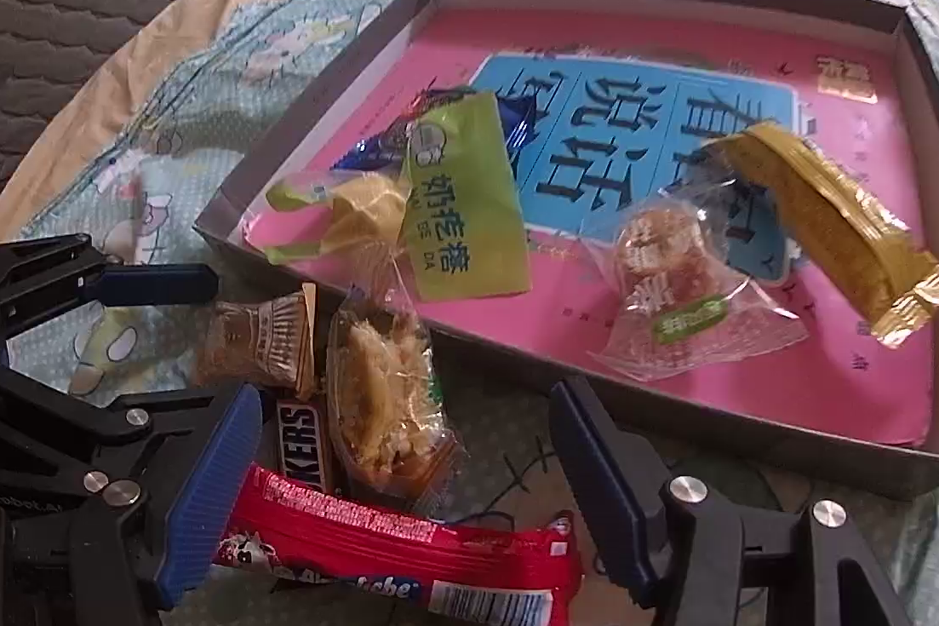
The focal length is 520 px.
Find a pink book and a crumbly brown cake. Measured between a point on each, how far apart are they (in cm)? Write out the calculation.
Pink book: pixel (798, 377), depth: about 12.1 cm
Crumbly brown cake: pixel (386, 403), depth: about 13.2 cm
Offset in the image plane: about 12.2 cm
Depth offset = 13.2 - 12.1 = 1.1 cm
Straight-line distance = sqrt(offset in the image plane^2 + depth offset^2) = sqrt(12.2^2 + 1.1^2) = 12.2 cm
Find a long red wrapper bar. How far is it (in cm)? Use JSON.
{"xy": [407, 557], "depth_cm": 11.2}
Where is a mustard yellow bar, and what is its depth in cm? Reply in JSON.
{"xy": [833, 232], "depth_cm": 11.4}
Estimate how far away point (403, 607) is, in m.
0.120
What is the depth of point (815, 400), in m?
0.114
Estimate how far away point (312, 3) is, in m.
0.412
